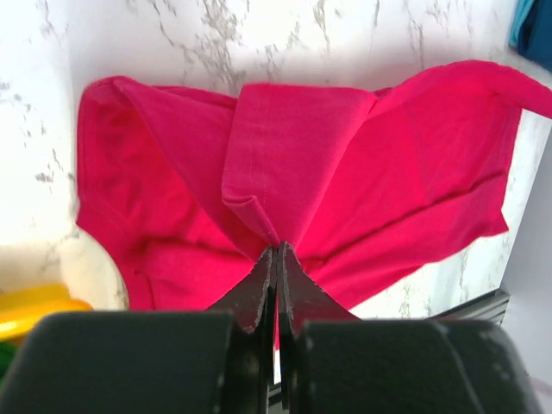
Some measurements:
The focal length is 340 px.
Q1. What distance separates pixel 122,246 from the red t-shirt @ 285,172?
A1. It's about 155 millimeters.

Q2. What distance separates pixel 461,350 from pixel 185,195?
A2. It's about 275 millimeters.

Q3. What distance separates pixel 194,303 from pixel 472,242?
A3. It's about 523 millimeters.

